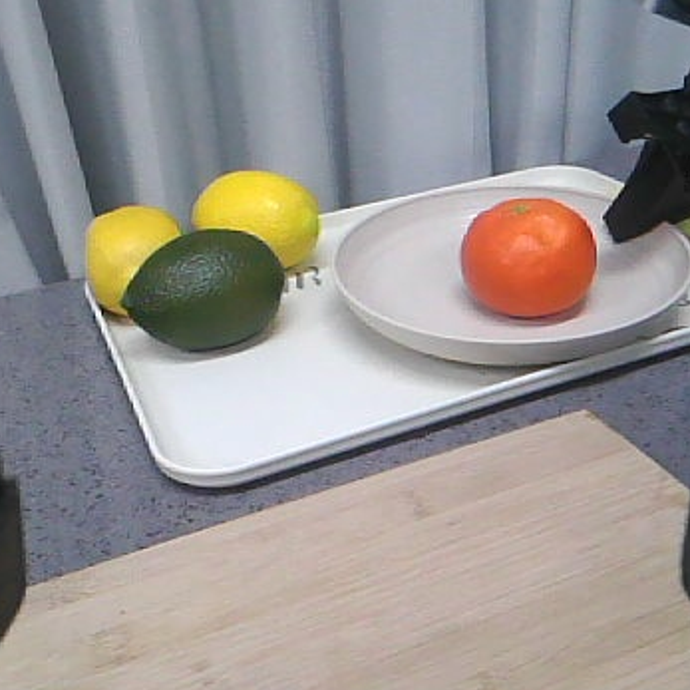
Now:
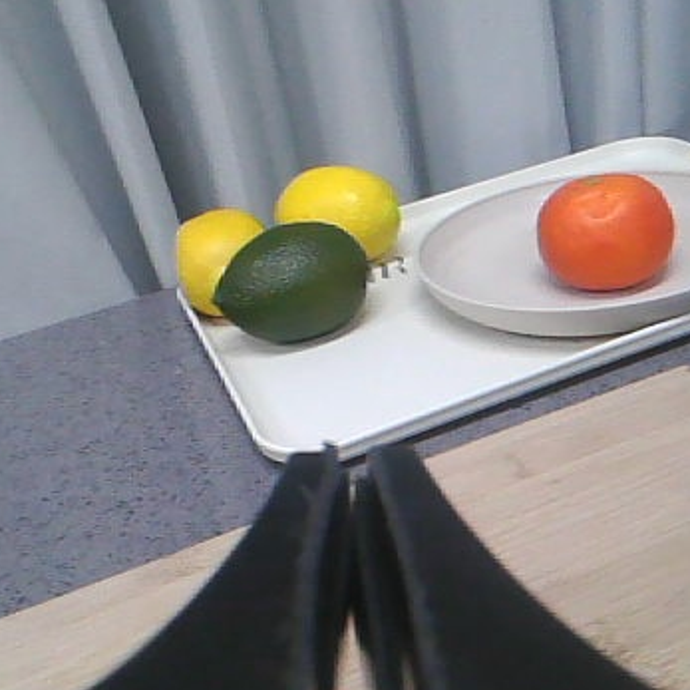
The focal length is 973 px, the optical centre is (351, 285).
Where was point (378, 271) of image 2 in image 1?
[293, 280]
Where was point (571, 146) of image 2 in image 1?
[493, 168]
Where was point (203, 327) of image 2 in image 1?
[108, 325]
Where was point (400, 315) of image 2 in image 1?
[314, 329]
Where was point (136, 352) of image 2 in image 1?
[36, 347]
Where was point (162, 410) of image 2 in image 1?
[58, 413]
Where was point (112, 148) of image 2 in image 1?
[27, 131]
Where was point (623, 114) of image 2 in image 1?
[545, 140]
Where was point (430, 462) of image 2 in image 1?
[330, 493]
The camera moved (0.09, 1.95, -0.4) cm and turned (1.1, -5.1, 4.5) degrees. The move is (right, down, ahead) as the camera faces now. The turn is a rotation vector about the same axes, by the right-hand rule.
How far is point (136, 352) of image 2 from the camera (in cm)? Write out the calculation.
Match in image 1: (36, 347)
Lens distortion: small
With the camera's turn undone = (36, 347) rotated by (-1.1, 5.1, -4.5) degrees = (135, 385)
Parallax in y = 385 - 352 = 33 px
Pixels from centre = 385 - 285 = 100 px
Depth = (focal length * move down - pixels from centre * move ahead) / parallax = (973 * 1.95 - 100 * (-0.4)) / 33 = (1897.35 - (-40)) / 33 = 1937.35 / 33 = 58.7 cm
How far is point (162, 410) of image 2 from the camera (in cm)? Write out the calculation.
Match in image 1: (58, 413)
Lens distortion: small
With the camera's turn undone = (58, 413) rotated by (-1.1, 5.1, -4.5) degrees = (161, 448)
Parallax in y = 448 - 410 = 38 px
Pixels from centre = 448 - 285 = 163 px
Depth = (focal length * move down - pixels from centre * move ahead) / parallax = (973 * 1.95 - 163 * (-0.4)) / 38 = (1897.35 - (-65.2)) / 38 = 1962.55 / 38 = 51.6 cm
